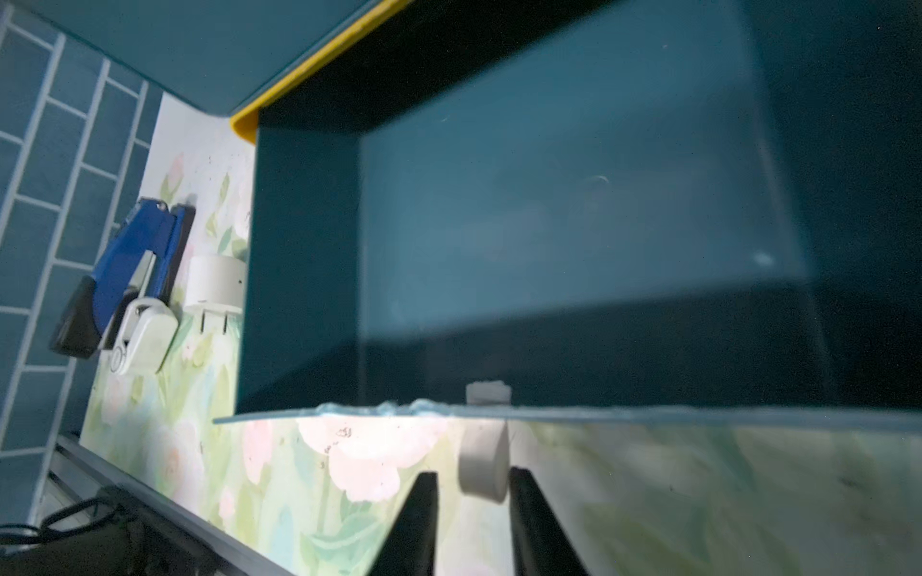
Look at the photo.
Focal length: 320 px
1. To grab the stapler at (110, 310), do I steer left or right?
From what I can see, left.
2. Given the gripper's current pointing direction, how far ahead of the fingertips is the stapler? Round it.
Roughly 0.19 m ahead of the tips.
